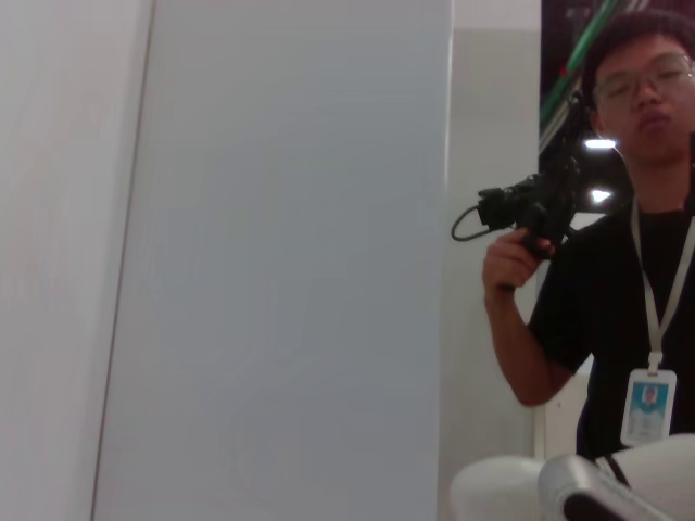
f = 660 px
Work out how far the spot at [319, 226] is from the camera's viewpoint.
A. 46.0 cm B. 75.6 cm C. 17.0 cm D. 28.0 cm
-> B
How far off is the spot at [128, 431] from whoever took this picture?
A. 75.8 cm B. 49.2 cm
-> A
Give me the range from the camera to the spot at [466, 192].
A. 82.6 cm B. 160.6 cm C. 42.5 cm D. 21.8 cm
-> B
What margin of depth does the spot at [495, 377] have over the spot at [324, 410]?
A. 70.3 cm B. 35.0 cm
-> A
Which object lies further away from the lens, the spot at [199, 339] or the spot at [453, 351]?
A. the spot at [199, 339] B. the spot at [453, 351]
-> B
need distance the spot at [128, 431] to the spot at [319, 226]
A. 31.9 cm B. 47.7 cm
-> A
